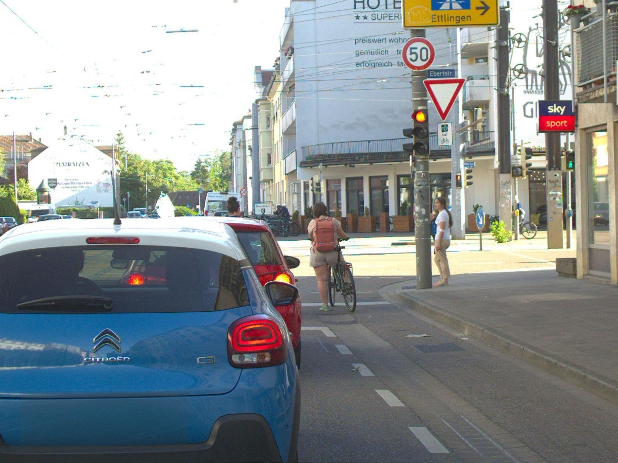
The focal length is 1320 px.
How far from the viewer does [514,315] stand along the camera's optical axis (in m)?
16.9

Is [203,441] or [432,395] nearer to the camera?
[203,441]

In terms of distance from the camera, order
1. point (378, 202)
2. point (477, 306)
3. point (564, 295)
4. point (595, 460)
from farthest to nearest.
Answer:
point (378, 202) → point (564, 295) → point (477, 306) → point (595, 460)

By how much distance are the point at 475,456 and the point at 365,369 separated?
15.2 ft

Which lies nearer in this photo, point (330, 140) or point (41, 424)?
point (41, 424)

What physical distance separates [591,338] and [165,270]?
28.5ft

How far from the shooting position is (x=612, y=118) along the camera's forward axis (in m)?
21.8

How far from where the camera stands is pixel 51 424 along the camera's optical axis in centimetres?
535

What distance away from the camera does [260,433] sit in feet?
18.4

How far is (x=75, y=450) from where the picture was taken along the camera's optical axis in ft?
18.1

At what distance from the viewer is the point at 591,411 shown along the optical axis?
32.5 ft

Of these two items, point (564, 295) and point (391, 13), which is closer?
point (564, 295)

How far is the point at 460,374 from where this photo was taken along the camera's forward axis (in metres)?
12.4

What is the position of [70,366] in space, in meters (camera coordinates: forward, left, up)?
(5.59, 1.01, -0.57)

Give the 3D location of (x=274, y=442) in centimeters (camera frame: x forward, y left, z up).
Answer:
(567, 15, -90)

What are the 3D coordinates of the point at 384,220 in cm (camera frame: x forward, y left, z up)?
(6757, -384, 55)

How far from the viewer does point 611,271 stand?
885 inches

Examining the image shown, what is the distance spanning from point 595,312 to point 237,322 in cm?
1157

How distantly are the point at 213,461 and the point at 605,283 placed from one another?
1709 cm

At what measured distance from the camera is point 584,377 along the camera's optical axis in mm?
11169

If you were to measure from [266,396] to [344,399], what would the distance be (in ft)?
17.1

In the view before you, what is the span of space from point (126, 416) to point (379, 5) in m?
69.9

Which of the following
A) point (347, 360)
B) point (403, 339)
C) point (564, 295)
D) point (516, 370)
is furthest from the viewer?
point (564, 295)
